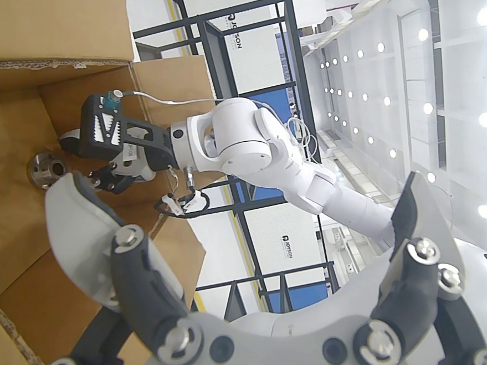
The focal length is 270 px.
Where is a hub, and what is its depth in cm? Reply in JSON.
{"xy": [45, 170], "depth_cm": 35.6}
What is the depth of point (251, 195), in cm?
124.2
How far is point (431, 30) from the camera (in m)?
5.367
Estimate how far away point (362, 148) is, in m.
7.605
